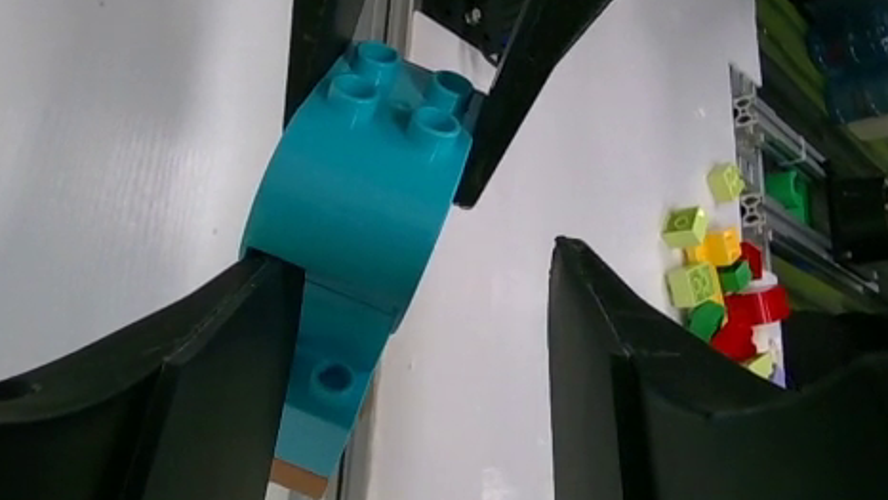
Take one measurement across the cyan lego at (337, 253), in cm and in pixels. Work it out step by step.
True span ≈ 3.2 cm
Endpoints: (249, 216), (416, 287)
Apparent span = √((416 − 249)² + (287 − 216)²) = 181 px
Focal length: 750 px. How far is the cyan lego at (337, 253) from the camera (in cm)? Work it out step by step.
Distance = focal length × true span / apparent span = 750 × 3.2 / 181 = 13.3 cm
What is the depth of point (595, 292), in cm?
11.3
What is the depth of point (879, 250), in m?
0.98
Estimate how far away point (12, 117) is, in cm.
30.0
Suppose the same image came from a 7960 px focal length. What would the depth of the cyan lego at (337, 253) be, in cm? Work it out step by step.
Distance = focal length × true span / apparent span = 7960 × 3.2 / 181 = 140.7 cm
